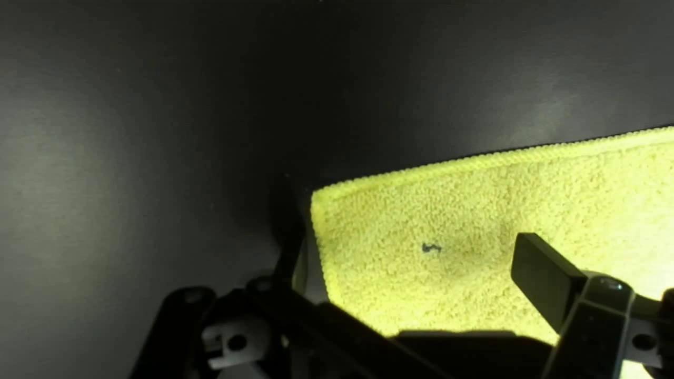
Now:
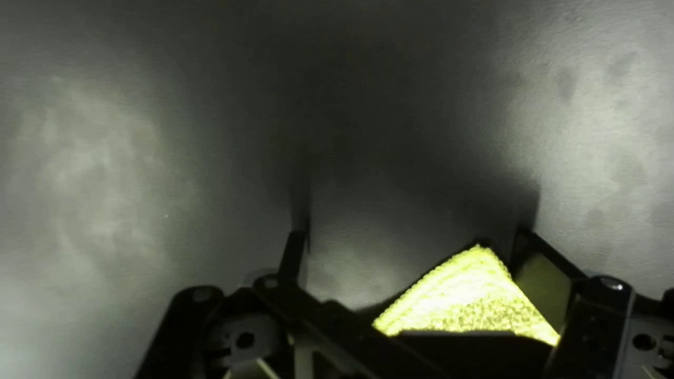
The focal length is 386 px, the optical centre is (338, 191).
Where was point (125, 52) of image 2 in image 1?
out of view
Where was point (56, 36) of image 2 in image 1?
out of view
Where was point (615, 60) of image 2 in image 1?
out of view
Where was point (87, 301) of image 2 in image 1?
hidden
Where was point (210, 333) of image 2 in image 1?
on the gripper
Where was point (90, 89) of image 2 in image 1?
out of view
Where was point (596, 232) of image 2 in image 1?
out of view
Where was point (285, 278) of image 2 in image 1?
on the gripper
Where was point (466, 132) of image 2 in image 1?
out of view
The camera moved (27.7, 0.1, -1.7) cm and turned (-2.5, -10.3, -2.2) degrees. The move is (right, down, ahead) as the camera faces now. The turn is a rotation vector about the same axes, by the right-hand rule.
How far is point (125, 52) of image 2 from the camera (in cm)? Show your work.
In image 1: out of view, so can't triangulate
Depth by eye ≈ 14.4 cm
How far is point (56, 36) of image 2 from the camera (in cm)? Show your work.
In image 1: out of view, so can't triangulate
Depth by eye ≈ 14.3 cm
